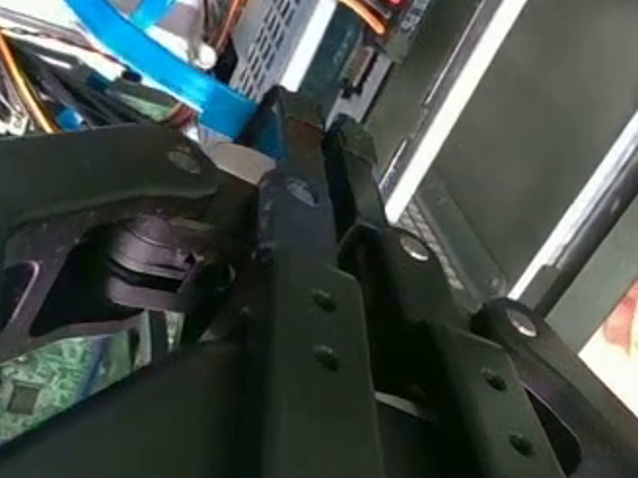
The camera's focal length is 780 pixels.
How far back from the lens is the spot at (561, 290)? [millimetres]
Answer:
209 mm
How far back from the lens is the spot at (115, 32)? [millimetres]
Answer:
146 mm
How far back from the lens is the spot at (90, 375)? [millimetres]
Answer:
394 mm
How far back from the lens is the spot at (72, 156)? [millimetres]
Answer:
96 mm
How far back from the lens is the spot at (356, 288)? [millimetres]
Answer:
97 mm
How far back from the lens is the spot at (452, 6)? [millimetres]
Answer:
177 mm
Tell me the distance from the viewpoint to the spot at (59, 469). [millimetres]
Answer:
64 mm
Can you measure the spot at (115, 32) to the spot at (356, 288)? [millimetres]
Answer:
80 mm
